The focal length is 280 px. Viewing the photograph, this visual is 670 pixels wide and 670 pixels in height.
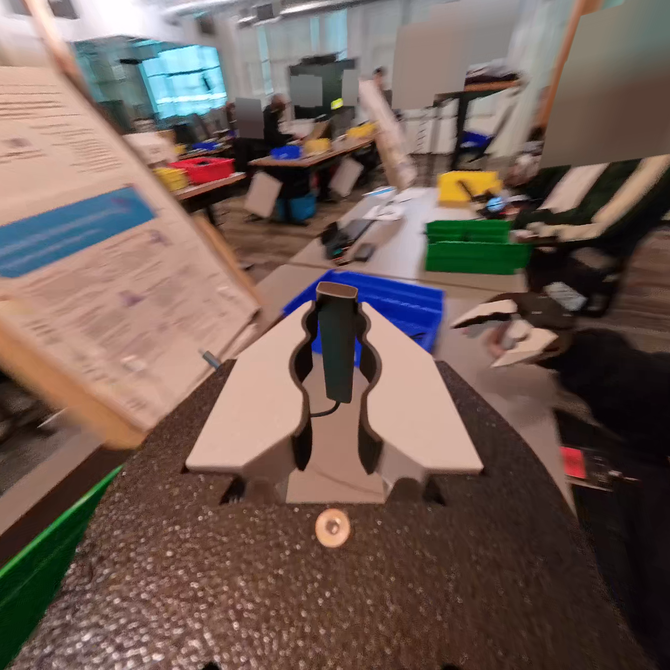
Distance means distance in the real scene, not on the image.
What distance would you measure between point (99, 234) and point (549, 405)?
0.738 metres

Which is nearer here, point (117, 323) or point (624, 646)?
point (624, 646)

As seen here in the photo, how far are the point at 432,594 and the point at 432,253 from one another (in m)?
0.909

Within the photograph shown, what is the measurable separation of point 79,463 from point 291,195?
3.574 meters

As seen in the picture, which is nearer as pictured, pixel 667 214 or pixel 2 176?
pixel 2 176

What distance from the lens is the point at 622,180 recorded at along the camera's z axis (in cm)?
89.8

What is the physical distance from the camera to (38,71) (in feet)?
1.232

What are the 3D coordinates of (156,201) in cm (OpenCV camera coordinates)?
(-28.3, -21.2, 44.5)

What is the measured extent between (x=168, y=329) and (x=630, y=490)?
727mm

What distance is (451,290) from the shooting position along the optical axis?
804 millimetres

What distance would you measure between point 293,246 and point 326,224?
0.722 meters

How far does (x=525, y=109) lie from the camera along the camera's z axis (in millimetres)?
4429

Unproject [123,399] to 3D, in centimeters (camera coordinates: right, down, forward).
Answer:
(-26.5, 8.1, 35.3)

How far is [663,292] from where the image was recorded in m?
2.022

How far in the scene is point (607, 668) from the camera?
0.037 metres

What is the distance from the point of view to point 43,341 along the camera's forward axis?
1.009ft

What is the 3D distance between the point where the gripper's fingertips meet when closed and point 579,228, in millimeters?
1202

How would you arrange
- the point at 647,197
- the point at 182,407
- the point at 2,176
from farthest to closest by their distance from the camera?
the point at 647,197
the point at 2,176
the point at 182,407

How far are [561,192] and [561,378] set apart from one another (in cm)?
98.2

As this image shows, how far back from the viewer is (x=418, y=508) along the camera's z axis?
53 millimetres

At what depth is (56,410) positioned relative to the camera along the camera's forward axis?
1.446m

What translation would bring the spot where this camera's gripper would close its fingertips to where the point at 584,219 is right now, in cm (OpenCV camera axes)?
(85.4, -38.1, 81.0)

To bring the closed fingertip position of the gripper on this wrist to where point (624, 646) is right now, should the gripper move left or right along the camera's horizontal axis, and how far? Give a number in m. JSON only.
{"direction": "right", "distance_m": 0.042}

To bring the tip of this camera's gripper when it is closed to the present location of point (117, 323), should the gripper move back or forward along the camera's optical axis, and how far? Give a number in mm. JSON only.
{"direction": "forward", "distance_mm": 214}

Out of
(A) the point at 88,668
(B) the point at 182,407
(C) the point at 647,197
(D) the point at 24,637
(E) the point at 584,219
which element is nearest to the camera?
(A) the point at 88,668

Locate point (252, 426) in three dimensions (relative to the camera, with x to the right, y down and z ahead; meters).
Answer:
(-0.021, 0.024, 0.073)

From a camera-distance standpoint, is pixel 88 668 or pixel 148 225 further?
pixel 148 225
